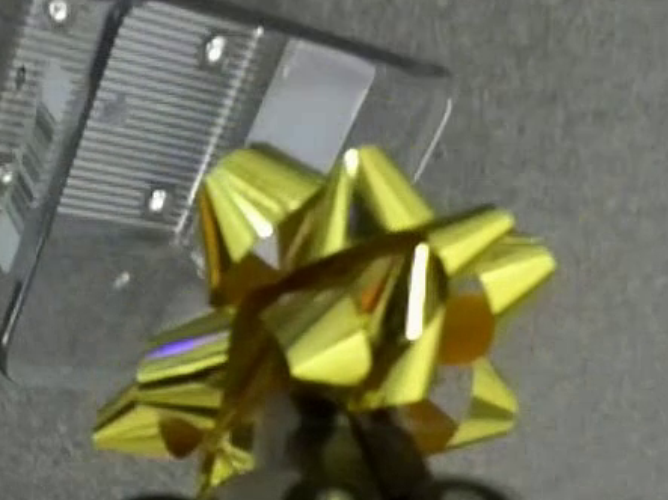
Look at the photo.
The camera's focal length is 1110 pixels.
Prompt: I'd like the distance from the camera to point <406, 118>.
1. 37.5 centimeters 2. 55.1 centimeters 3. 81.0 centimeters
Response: 1

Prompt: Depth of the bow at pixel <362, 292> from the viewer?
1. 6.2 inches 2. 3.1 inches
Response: 1

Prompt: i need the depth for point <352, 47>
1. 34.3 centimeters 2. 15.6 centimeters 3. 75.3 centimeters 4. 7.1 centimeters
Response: 1

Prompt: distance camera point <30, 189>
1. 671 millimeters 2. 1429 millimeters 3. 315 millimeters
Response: 3

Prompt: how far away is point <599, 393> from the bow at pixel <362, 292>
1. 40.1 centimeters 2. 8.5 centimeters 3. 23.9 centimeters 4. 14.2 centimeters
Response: 1

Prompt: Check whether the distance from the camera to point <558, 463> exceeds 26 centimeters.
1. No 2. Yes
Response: 2

